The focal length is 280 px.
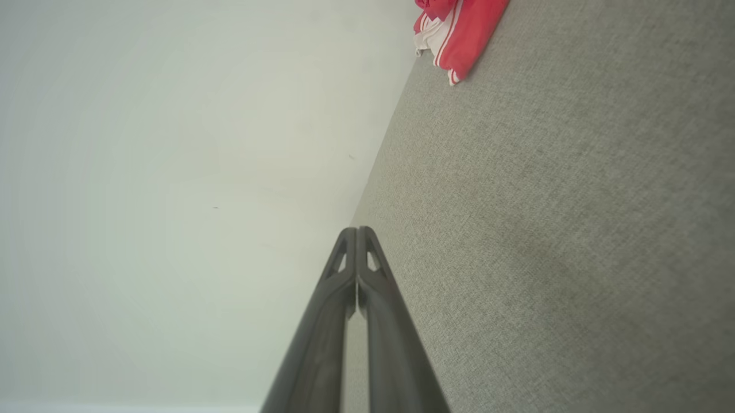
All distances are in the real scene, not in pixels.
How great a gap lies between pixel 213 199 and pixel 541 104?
601 mm

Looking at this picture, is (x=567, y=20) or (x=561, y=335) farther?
(x=567, y=20)

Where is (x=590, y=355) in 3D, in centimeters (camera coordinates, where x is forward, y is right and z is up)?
(11.2, 9.1, -5.2)

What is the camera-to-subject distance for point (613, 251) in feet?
0.369

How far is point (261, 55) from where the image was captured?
0.477m

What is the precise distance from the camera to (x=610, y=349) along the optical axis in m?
0.107

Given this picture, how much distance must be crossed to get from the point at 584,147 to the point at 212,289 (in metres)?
0.768

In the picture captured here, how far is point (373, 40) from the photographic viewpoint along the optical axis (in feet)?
1.602

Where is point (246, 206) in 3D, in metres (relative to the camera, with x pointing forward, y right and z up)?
(0.607, -0.260, 0.044)

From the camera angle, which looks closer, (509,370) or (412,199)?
(509,370)

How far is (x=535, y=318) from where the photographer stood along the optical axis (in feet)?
0.447

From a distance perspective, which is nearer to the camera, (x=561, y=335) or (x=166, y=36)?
(x=561, y=335)

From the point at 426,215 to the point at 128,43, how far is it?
0.550m

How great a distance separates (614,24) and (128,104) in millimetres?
643

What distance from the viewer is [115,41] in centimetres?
42.8

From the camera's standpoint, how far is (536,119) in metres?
0.160

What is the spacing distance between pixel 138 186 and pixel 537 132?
0.662m

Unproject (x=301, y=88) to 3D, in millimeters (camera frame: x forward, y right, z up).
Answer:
(511, -120, 252)

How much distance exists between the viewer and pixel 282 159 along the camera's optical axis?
0.569 m

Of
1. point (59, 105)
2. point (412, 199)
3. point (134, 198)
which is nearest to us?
point (412, 199)

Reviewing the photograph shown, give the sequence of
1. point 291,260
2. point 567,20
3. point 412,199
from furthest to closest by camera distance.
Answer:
point 291,260
point 412,199
point 567,20

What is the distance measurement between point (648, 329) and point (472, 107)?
7.24 inches

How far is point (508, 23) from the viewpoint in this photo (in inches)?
7.91
